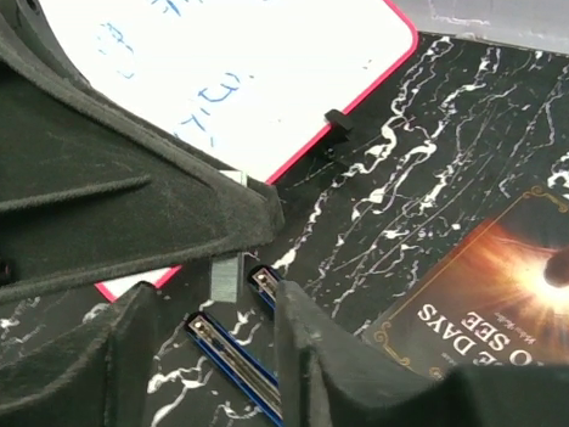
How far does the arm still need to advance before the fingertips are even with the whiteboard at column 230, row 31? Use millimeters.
405
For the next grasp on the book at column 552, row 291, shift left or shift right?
right
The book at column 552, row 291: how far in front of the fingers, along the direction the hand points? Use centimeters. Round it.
13
